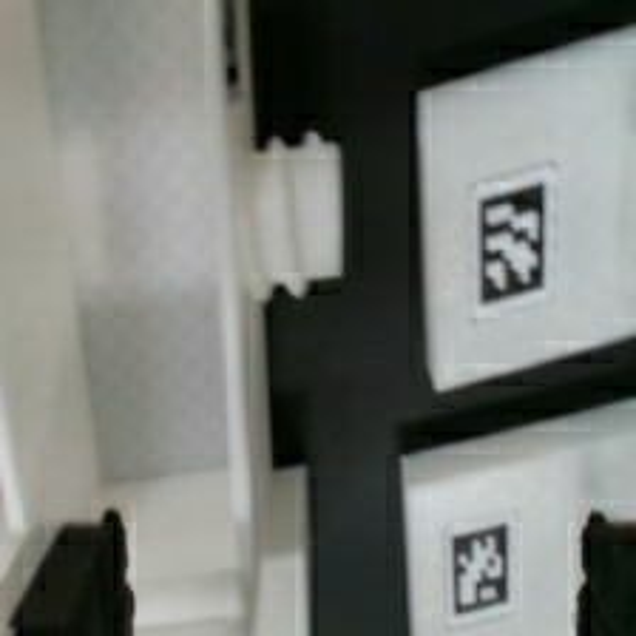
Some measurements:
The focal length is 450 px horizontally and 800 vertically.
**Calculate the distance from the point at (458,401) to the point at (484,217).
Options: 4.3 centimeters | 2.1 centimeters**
4.3 centimeters

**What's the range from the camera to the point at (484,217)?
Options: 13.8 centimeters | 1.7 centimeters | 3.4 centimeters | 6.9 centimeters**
13.8 centimeters

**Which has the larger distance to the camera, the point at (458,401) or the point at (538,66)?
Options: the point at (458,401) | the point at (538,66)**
the point at (458,401)

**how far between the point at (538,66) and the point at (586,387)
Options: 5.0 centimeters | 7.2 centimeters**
7.2 centimeters

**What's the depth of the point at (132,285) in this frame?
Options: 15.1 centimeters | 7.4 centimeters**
15.1 centimeters

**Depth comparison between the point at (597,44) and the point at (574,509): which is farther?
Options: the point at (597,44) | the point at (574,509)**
the point at (574,509)

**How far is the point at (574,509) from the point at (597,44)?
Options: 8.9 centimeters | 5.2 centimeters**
8.9 centimeters

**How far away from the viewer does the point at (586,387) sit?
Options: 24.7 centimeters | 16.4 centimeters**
16.4 centimeters

